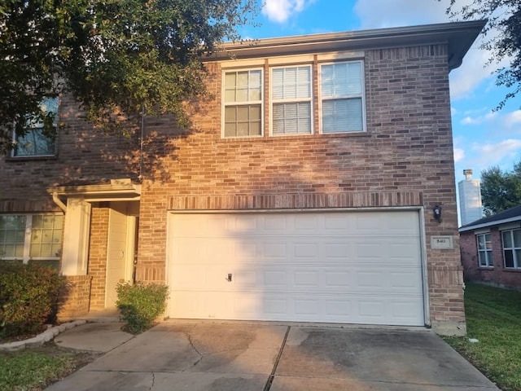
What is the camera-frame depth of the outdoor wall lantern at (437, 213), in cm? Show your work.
Edge pixels: (438, 203), (438, 222)
Actual span across the line of sight ≈ 36.3 cm
Apparent span = 222 - 203 = 19 px
Focal length ≈ 410 px
Depth = focal length × actual span / apparent span = 410 × 36.3 / 19 = 783.3 cm
